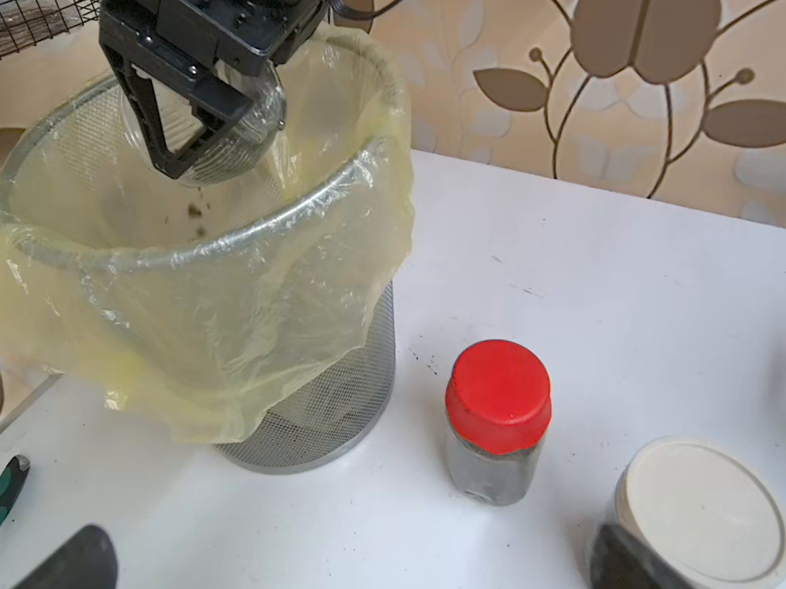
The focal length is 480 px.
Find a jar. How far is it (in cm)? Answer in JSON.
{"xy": [500, 381], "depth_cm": 32.2}
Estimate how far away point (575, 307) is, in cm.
51.2
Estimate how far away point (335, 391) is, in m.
0.381
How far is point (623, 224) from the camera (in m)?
0.583
